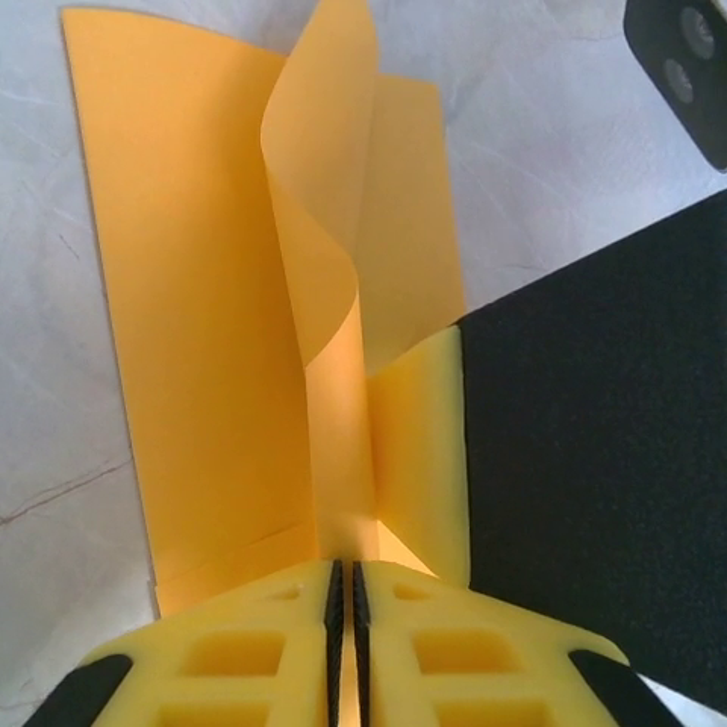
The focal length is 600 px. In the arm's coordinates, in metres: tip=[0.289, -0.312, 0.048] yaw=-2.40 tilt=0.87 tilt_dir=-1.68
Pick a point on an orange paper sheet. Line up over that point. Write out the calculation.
Orange paper sheet: pixel (276, 226)
Going straight down, the gripper lands at: (246, 556)
Error right in the image ≈ 0.006 m
Error up in the image ≈ 0.065 m
Image right, in the arm's axes = (cos(yaw), sin(yaw)) = (cos(-2.40), sin(-2.40)) = (-0.737, -0.675)
Image up, in the arm's axes = (-sin(yaw), cos(yaw)) = (0.675, -0.737)
Move = error right × image right + error up × image up = 0.006 × (-0.737, -0.675) + 0.065 × (0.675, -0.737) = (0.039, -0.052) m
Goal = tip + move = (0.289, -0.312) + (0.039, -0.052) = (0.328, -0.364) m
Distance to move = √(0.039² + (-0.052)²) = 0.065 m
Lined up before moving (within 0.02 m)? 0.065 ≥ 0.02, so no
